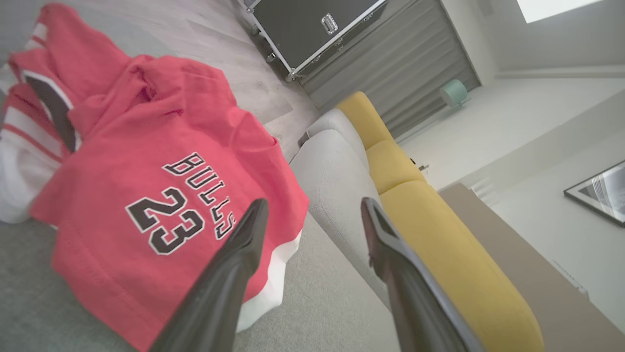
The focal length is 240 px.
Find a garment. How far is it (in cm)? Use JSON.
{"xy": [146, 185], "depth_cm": 13.8}
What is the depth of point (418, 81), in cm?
326.8
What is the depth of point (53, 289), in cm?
11.5
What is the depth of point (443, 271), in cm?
91.0
